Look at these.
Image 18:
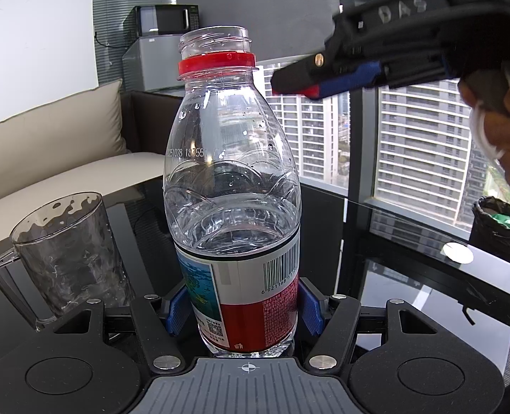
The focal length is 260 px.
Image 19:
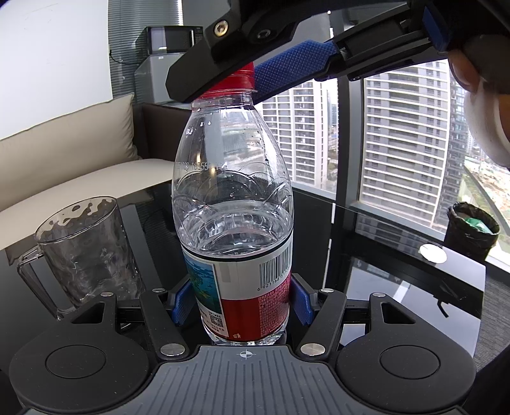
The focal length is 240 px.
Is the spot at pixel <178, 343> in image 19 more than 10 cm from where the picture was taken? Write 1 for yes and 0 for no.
0
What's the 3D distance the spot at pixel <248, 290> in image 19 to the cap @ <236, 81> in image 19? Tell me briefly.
Best guess: 9.6 cm.
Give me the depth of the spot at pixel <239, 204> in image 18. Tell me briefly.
Depth: 10.0 cm.
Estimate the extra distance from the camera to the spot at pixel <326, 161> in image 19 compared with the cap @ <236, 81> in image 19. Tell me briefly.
117.1 cm.
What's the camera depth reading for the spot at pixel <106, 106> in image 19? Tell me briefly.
101.7 cm from the camera.
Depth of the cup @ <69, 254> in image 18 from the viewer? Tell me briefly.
About 13.6 cm.
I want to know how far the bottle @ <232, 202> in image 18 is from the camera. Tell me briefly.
10.0 cm from the camera.
